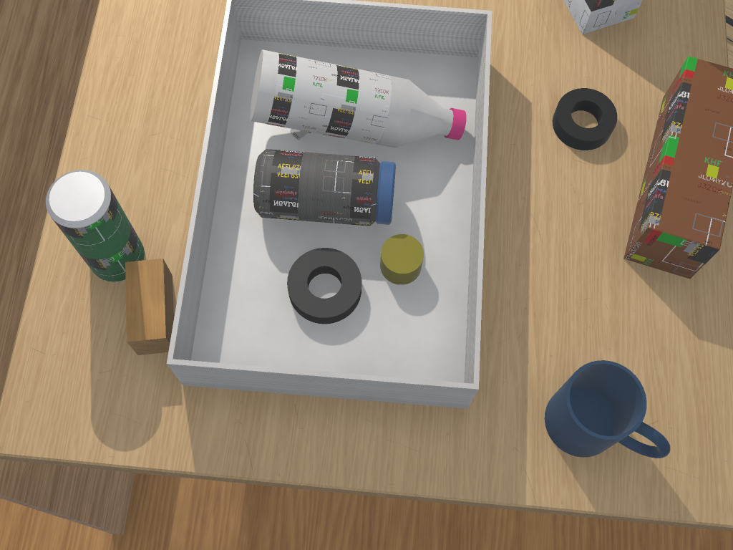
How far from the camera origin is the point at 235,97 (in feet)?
2.976

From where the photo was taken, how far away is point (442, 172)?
0.879 meters

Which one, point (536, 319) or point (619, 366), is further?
point (536, 319)

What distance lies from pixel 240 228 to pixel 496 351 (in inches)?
10.70

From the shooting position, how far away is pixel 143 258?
0.838 meters

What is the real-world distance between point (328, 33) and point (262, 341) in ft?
1.086

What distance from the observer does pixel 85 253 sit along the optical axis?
767 mm

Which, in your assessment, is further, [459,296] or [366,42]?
[366,42]

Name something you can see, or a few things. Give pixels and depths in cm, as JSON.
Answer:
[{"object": "bottle", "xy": [347, 102], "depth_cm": 81.9}, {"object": "cylinder", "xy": [401, 259], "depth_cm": 81.3}]

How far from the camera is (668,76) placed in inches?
36.49

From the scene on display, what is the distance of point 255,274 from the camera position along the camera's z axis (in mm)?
837

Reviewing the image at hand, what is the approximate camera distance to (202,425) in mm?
789

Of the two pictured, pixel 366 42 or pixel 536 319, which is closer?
pixel 536 319

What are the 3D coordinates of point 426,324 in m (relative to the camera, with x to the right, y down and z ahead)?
(0.056, 0.047, 0.822)

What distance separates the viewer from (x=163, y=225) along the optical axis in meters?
0.858

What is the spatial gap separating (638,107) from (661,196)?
16.0 cm

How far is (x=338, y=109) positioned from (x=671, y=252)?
1.097ft

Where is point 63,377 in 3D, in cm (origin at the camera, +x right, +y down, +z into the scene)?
(-27.7, 9.4, 80.2)
